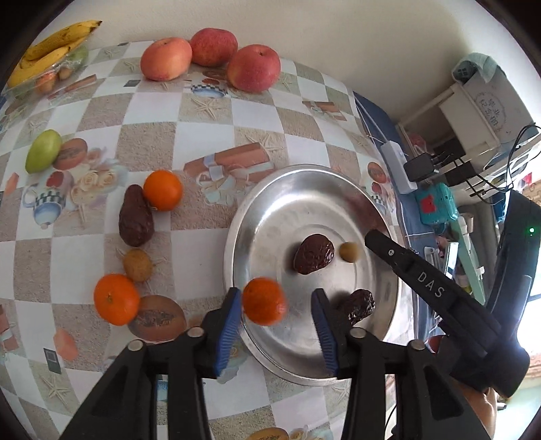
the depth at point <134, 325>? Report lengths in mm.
Approx. 136mm.
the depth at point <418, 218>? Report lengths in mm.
Approx. 389mm.
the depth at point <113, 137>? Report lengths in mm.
Approx. 156mm.
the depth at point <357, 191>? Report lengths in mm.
Approx. 250mm.
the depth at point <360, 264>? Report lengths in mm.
Approx. 263mm.
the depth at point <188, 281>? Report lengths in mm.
Approx. 169mm.
